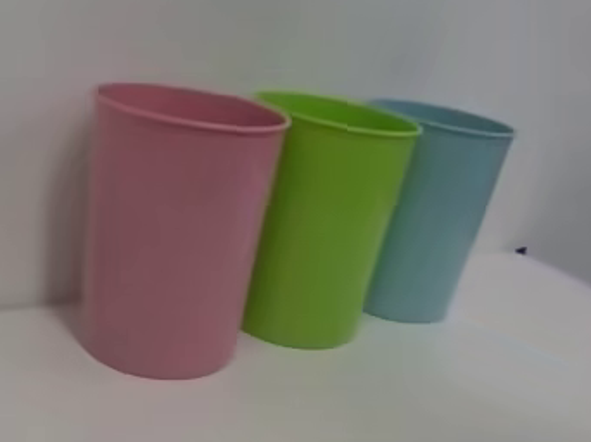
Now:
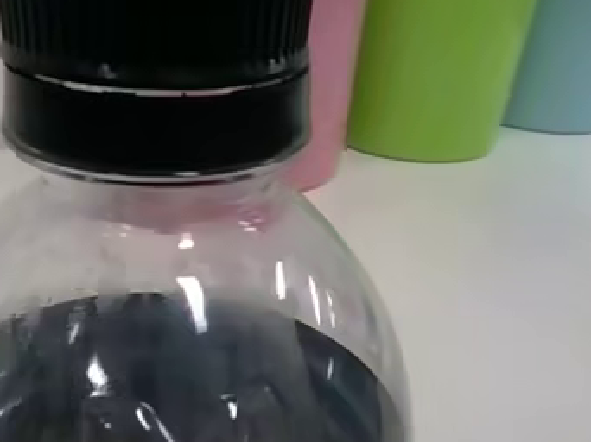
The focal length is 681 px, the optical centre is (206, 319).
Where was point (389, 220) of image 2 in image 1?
[271, 406]
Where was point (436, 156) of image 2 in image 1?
[311, 344]
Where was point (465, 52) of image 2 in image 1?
[333, 274]
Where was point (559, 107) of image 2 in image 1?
[406, 303]
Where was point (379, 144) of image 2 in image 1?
[268, 331]
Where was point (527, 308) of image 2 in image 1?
out of view
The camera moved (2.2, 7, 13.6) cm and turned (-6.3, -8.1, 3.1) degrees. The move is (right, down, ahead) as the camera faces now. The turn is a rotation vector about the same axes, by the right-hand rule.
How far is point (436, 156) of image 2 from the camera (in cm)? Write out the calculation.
Match in image 1: (311, 344)
Lens distortion: small
With the camera's turn undone = (311, 344) rotated by (6.3, 8.1, -3.1) degrees = (412, 260)
Parallax in y = 260 - 156 = 104 px
Pixels from centre = 260 - 319 = -59 px
Depth = (focal length * move down - pixels from centre * move ahead) / parallax = (681 * 7 - (-59) * 13.6) / 104 = (4767 - (-802.4)) / 104 = 5569.4 / 104 = 53.6 cm
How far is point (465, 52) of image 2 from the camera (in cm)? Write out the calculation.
Match in image 1: (333, 274)
Lens distortion: small
With the camera's turn undone = (333, 274) rotated by (6.3, 8.1, -3.1) degrees = (434, 185)
Parallax in y = 185 - 52 = 133 px
Pixels from centre = 185 - 319 = -134 px
Depth = (focal length * move down - pixels from centre * move ahead) / parallax = (681 * 7 - (-134) * 13.6) / 133 = (4767 - (-1822.4)) / 133 = 6589.4 / 133 = 49.5 cm
